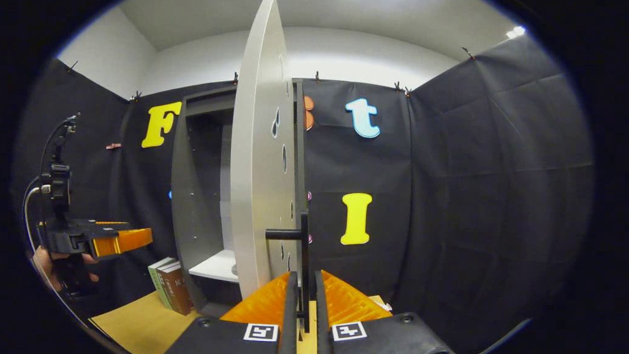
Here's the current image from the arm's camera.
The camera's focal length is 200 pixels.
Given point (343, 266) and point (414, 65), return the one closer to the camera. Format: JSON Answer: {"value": "point (343, 266)"}
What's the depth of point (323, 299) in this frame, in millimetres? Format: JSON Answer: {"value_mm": 91}
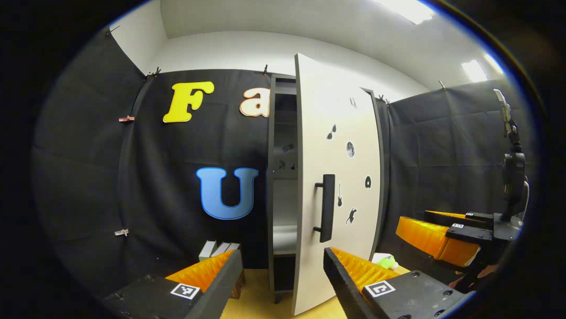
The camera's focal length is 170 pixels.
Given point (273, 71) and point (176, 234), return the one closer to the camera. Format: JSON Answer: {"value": "point (176, 234)"}
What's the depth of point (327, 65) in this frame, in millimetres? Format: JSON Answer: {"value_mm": 1161}
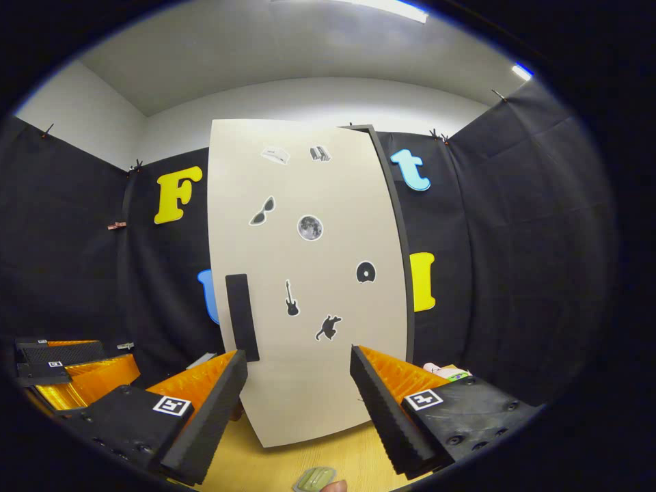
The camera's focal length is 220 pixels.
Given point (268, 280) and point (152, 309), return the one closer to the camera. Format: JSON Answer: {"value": "point (268, 280)"}
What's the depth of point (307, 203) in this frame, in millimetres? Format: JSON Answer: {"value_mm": 389}
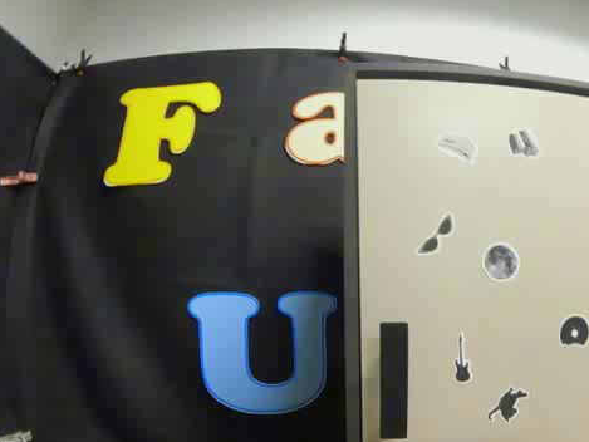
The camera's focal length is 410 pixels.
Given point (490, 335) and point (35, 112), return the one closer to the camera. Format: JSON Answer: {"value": "point (490, 335)"}
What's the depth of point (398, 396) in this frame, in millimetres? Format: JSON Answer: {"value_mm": 382}
